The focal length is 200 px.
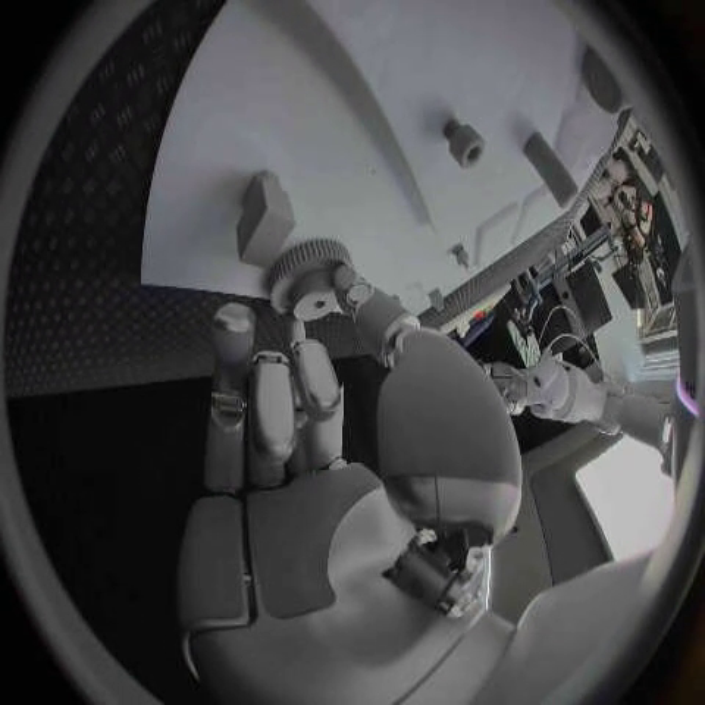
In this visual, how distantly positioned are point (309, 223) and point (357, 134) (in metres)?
0.044

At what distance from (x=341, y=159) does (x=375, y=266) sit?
91 mm

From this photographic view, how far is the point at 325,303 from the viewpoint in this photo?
0.132 m

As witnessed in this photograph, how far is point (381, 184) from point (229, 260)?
0.284 feet

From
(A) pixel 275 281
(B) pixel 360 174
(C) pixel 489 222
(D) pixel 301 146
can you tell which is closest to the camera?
(D) pixel 301 146

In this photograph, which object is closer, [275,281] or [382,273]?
[275,281]

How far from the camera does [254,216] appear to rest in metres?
0.057

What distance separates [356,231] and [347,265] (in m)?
0.018

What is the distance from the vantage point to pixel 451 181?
0.095 metres

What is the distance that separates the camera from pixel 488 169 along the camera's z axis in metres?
0.090

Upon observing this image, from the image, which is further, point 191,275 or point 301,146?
point 191,275

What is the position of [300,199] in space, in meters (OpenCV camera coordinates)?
(-0.022, -0.057, 0.080)

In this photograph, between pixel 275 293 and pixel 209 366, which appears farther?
pixel 209 366

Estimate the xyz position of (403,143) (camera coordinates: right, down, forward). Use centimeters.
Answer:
(2.5, -7.5, 6.8)

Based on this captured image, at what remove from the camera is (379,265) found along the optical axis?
0.157 m

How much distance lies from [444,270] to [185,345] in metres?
0.285

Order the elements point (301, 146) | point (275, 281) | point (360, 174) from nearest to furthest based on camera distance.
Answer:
point (301, 146) → point (360, 174) → point (275, 281)

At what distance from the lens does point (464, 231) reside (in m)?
0.157

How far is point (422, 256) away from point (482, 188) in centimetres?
7.4

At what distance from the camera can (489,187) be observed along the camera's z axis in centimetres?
10.7

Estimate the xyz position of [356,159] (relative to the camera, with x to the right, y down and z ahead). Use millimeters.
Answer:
(4, -69, 72)

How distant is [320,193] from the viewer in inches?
3.22

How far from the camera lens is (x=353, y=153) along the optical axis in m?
0.070
